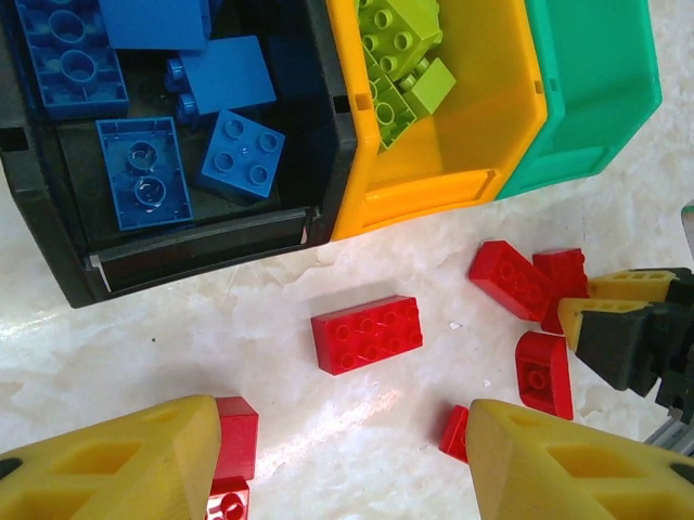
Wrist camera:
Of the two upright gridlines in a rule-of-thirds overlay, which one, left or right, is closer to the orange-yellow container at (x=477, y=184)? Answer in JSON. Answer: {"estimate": "right"}
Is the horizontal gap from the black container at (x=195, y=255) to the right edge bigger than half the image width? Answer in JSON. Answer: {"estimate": "yes"}
